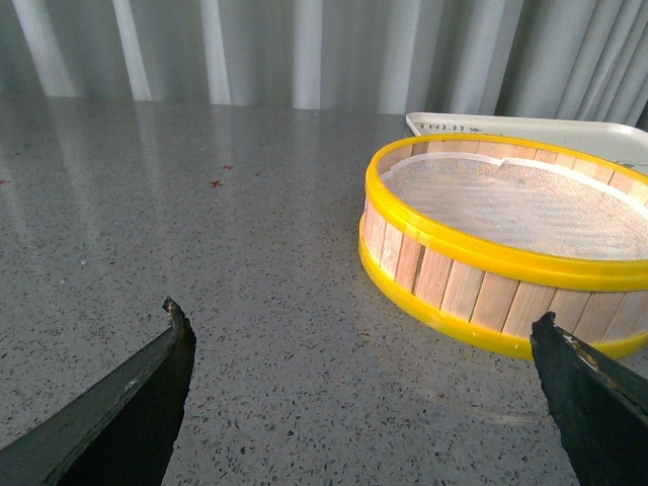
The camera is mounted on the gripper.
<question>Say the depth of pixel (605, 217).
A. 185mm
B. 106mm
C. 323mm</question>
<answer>C</answer>
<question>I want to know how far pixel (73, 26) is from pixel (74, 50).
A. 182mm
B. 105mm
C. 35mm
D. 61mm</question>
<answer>C</answer>
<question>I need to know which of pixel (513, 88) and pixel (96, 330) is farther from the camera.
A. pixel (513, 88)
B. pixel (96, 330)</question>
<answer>A</answer>
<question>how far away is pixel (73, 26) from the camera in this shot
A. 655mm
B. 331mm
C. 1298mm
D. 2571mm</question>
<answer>A</answer>
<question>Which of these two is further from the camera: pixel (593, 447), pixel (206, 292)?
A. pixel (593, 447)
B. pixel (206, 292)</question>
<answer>B</answer>
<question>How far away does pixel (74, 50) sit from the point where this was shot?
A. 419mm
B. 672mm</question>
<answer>B</answer>
